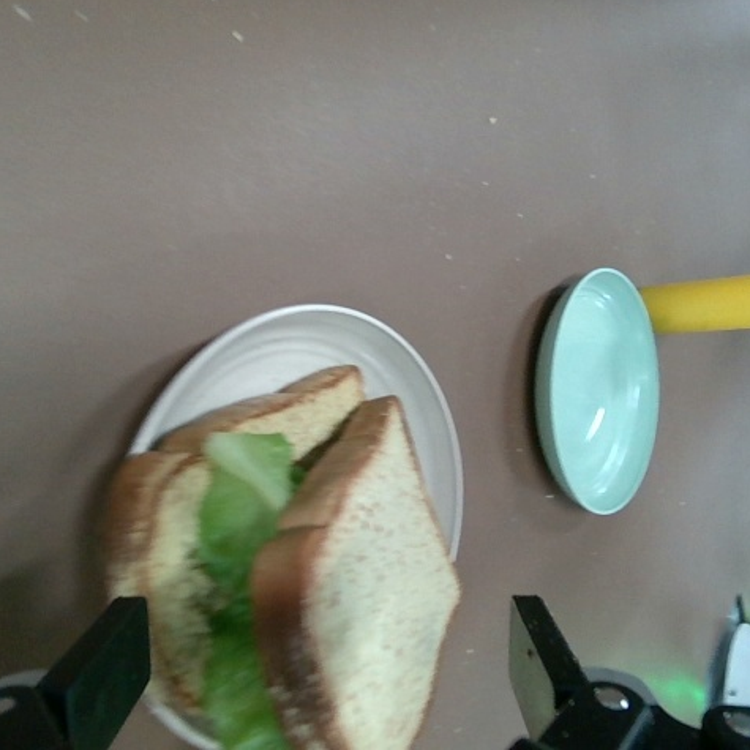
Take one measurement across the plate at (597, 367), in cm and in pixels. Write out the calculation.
Physical size ≈ 19.7 cm
Opposite edges: (597, 270), (597, 512)
Size in pixels = 512 − 270 = 242 px
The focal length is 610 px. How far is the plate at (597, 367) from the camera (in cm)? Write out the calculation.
Distance = focal length × physical size ÷ size in pixels = 610 × 19.7 ÷ 242 = 49.7 cm
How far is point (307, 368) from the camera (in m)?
0.298
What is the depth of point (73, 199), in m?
0.228
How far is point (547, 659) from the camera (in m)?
0.118
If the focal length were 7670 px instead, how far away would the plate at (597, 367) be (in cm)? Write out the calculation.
Distance = focal length × physical size ÷ size in pixels = 7670 × 19.7 ÷ 242 = 624.4 cm
